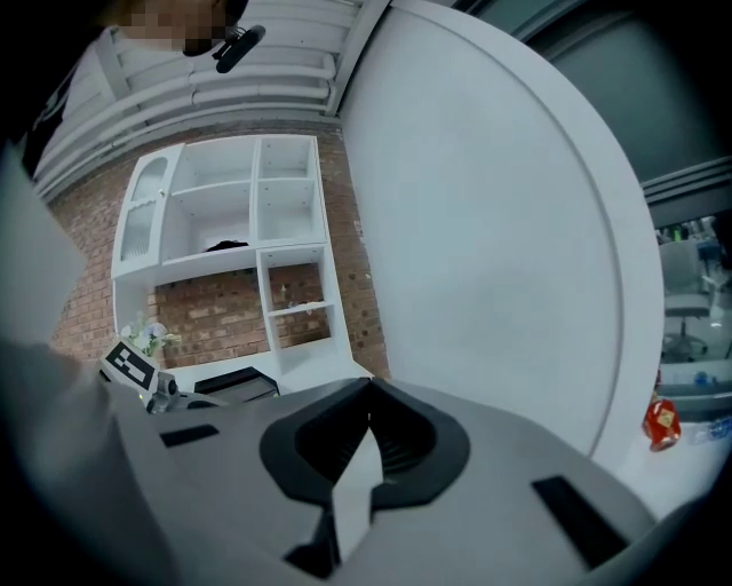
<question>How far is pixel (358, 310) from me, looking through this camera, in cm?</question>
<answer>103.0</answer>
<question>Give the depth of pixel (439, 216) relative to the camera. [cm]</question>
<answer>55.3</answer>
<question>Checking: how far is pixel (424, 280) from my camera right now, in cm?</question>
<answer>67.7</answer>
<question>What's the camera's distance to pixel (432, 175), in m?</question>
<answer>0.532</answer>
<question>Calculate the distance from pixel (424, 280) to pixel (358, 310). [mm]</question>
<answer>482</answer>
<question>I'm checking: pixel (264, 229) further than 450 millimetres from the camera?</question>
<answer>yes</answer>
